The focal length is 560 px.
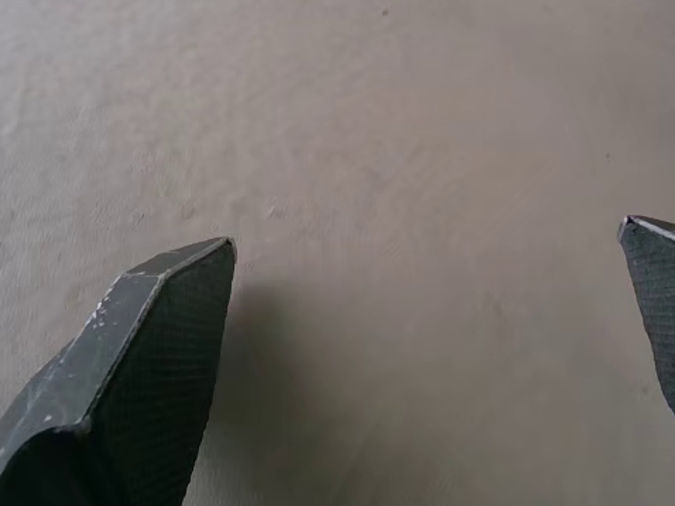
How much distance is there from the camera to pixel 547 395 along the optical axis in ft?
0.327

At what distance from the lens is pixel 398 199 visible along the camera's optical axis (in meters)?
0.121

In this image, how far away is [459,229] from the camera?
119 millimetres

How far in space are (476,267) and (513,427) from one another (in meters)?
0.032

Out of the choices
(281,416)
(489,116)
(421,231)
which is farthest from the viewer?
(489,116)

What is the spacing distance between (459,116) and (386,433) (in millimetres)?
81

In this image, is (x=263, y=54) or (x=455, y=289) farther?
(x=263, y=54)

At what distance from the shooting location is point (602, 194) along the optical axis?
0.127m

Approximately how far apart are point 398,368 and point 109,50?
10.1 cm

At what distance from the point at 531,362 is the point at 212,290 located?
5.9 centimetres

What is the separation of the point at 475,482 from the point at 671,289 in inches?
1.73

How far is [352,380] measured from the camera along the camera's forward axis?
0.324 ft

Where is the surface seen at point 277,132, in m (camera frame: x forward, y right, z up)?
(0.127, -0.014, 0.028)

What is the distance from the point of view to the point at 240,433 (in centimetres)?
9.1

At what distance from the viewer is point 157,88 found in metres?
0.130

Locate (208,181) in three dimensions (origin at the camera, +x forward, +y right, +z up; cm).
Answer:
(11.8, -2.7, 1.5)

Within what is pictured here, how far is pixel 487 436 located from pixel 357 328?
29 mm

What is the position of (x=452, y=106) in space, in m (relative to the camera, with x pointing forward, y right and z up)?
(0.139, 0.030, 0.038)

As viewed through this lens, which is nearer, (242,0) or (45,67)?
(45,67)

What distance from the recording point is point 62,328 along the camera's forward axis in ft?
0.319

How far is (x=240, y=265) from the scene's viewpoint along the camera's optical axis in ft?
0.359

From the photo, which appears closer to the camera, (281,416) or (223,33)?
(281,416)

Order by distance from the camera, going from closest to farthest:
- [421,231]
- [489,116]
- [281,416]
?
[281,416] → [421,231] → [489,116]
